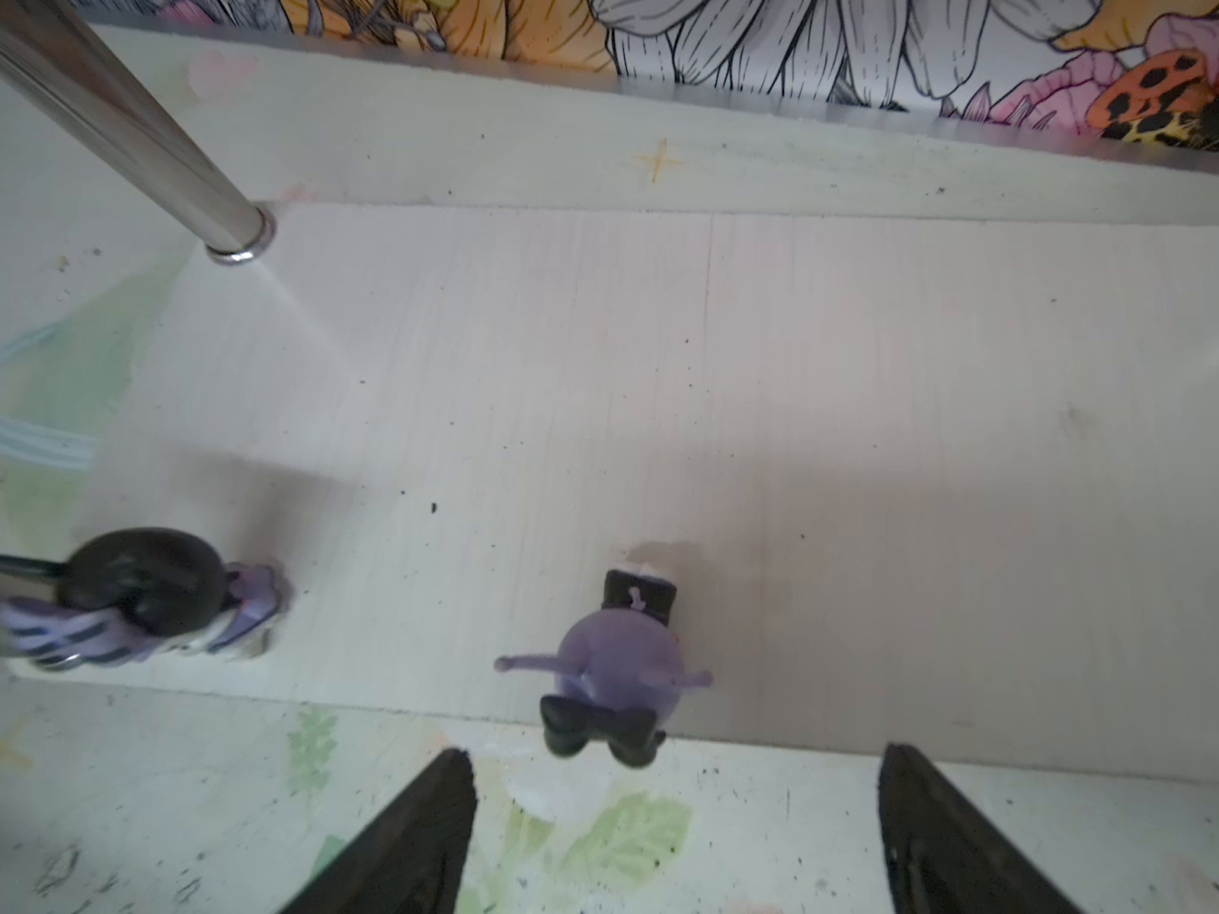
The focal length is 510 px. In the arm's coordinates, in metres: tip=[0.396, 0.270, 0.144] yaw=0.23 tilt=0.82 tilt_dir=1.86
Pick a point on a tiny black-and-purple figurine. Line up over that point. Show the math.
Tiny black-and-purple figurine: pixel (617, 668)
Going straight down, the gripper lands at: (685, 739)
Gap right in the image: about -0.015 m
Gap up in the image: about 0.019 m
Image right, in the arm's axes = (cos(yaw), sin(yaw)) = (cos(0.23), sin(0.23)) = (0.974, 0.228)
Image up, in the arm's axes = (-sin(yaw), cos(yaw)) = (-0.228, 0.974)
Move = gap right * image right + gap up * image up = -0.015 * (0.974, 0.228) + 0.019 * (-0.228, 0.974) = (-0.019, 0.015) m
Target = tip + move = (0.396, 0.270) + (-0.019, 0.015) = (0.377, 0.285) m
Length of the move = sqrt((-0.019)^2 + 0.015^2) = 0.024 m
Lined up before the move (within 0.02 m)? 0.024 >= 0.02, so no
